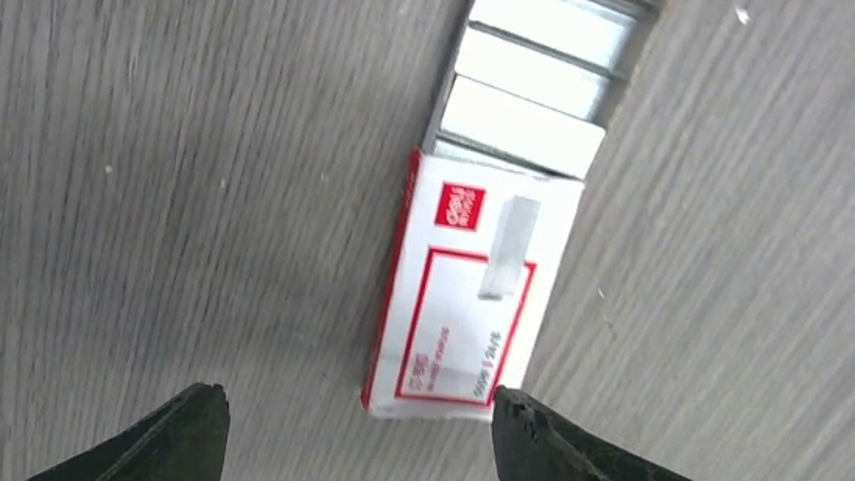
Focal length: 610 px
width of the box seen at (x=482, y=229) in scene: 40 millimeters
